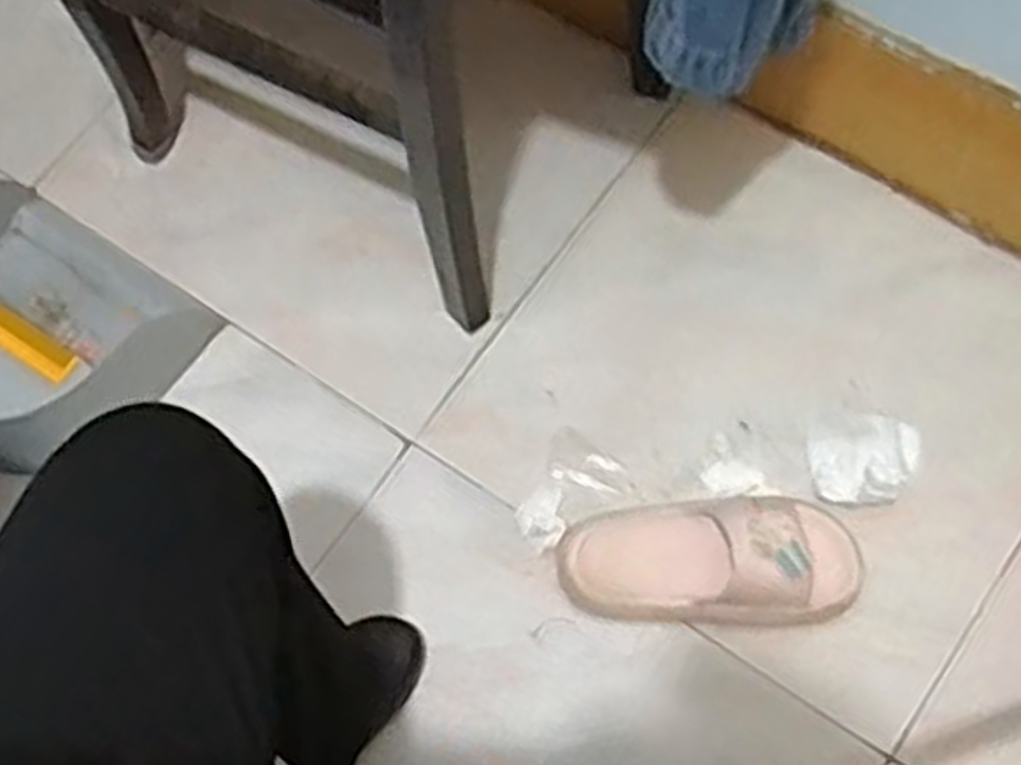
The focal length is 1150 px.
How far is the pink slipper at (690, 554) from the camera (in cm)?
97.7
